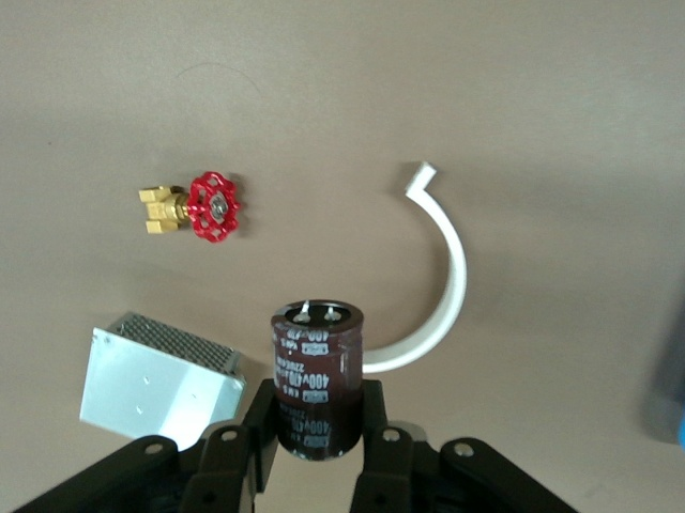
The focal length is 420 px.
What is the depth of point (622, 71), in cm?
28.4
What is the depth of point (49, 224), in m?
0.348
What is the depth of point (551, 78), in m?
0.289
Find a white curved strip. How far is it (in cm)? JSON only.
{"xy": [457, 282], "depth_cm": 31.2}
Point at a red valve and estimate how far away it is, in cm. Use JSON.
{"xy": [202, 206], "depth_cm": 28.9}
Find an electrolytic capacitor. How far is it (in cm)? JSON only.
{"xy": [316, 376], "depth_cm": 12.2}
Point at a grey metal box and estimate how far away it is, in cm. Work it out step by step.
Pixel: (162, 383)
Endpoints: (88, 360), (236, 410)
Size in pixels = sqrt((236 - 88)**2 + (410 - 360)**2) = 156 px
Physical size ~ 13.0 cm
Distance = focal length * physical size / size in pixels = 420 * 13.0 / 156 = 35.0 cm
